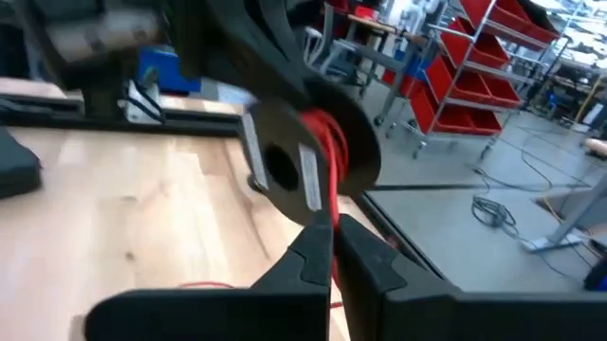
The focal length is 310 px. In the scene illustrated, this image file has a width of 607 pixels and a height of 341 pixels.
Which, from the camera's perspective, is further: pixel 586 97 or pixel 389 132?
pixel 586 97

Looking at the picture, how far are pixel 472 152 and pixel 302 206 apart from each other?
3969 mm

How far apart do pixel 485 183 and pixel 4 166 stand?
327.9 centimetres

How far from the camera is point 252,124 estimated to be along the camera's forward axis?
0.149 metres

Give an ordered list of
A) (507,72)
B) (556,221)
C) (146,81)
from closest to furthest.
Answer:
(146,81) < (556,221) < (507,72)

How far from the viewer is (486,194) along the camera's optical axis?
2.653 m

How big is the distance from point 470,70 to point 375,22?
4.317 ft

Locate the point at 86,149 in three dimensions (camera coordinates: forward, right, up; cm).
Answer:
(43.1, -30.9, 3.3)

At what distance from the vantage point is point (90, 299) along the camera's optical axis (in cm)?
25.8

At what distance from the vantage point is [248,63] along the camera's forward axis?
0.522 feet

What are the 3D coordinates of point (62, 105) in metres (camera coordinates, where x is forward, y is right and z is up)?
(0.481, -0.384, 0.106)

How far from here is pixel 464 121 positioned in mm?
3066

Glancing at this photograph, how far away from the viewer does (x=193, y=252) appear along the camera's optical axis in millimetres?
330

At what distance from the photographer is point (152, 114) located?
518 millimetres

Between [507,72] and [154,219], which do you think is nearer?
[154,219]

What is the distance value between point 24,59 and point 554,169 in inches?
202.51

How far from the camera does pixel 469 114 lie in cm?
313.1

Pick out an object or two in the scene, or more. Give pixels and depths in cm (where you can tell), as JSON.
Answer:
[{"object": "spool", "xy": [285, 170], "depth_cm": 15.4}, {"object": "single red strand", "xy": [334, 197]}]
